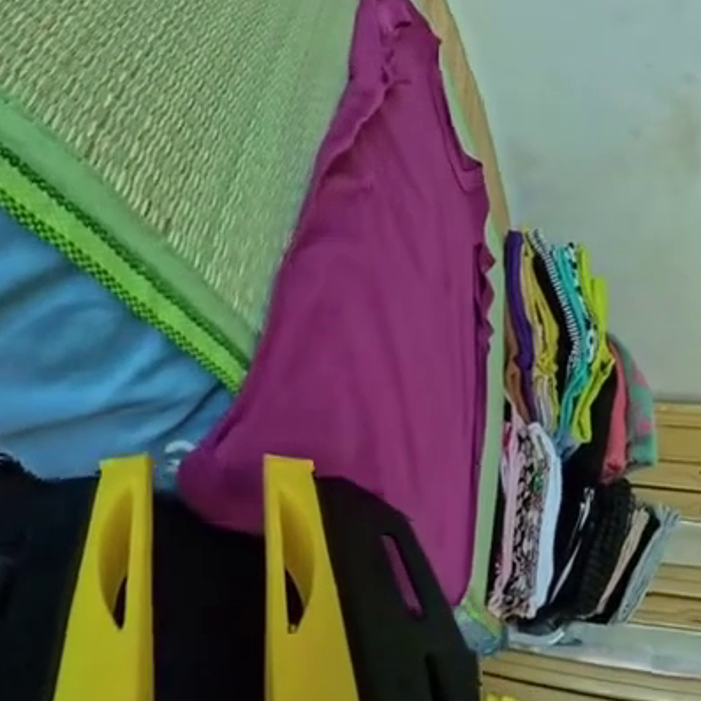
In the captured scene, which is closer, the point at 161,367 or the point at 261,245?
the point at 161,367

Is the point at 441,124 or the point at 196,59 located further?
the point at 441,124

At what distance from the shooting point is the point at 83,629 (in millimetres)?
61

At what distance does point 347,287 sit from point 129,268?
18.2 cm

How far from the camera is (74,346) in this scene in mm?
182

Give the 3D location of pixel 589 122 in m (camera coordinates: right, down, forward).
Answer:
(0.567, -0.539, 1.076)

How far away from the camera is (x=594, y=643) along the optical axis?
4.778ft

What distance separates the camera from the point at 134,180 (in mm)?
174

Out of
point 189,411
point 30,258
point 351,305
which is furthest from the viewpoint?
point 351,305

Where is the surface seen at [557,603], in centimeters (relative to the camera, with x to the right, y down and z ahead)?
(64.2, 67.3, 128.7)

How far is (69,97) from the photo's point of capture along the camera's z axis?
0.15m

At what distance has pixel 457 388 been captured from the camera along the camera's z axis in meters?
0.62

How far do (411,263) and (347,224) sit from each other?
0.14 metres

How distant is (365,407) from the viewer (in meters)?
0.34

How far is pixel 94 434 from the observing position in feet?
0.75

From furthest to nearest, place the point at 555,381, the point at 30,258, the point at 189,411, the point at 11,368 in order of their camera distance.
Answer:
1. the point at 555,381
2. the point at 189,411
3. the point at 11,368
4. the point at 30,258

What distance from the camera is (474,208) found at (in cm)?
82.5

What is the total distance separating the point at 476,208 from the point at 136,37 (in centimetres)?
71.7

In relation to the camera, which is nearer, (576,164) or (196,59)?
(196,59)

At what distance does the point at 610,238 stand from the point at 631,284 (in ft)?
0.63

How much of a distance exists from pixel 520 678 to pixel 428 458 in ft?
4.90

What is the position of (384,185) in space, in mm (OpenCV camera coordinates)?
(33, -140, 428)

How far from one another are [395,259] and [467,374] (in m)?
0.29
